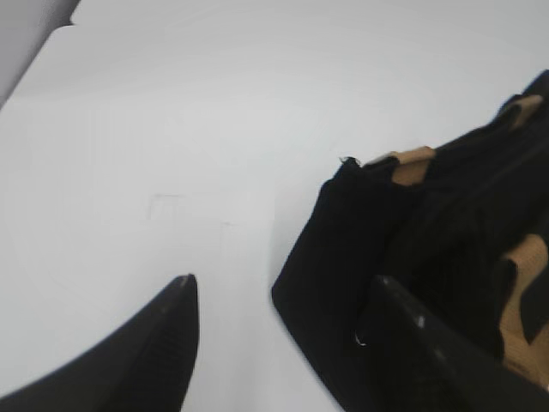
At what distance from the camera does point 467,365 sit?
7.8 cm

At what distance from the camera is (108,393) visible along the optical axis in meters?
0.069

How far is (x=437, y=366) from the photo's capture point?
3.17 inches

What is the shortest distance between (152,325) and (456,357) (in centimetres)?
6.1

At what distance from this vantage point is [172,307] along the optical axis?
0.319ft

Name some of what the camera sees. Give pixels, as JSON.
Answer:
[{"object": "bag", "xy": [428, 249]}]

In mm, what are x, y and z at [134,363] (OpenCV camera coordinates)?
(-26, 31, 77)

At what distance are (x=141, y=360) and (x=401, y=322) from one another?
5.7cm

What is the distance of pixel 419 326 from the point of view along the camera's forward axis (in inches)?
3.58

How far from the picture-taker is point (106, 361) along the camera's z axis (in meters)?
0.077

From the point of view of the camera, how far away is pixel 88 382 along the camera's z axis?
71mm

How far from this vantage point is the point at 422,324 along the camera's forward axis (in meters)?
0.091

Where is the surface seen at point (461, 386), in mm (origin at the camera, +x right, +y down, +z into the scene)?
(32, 33, 73)
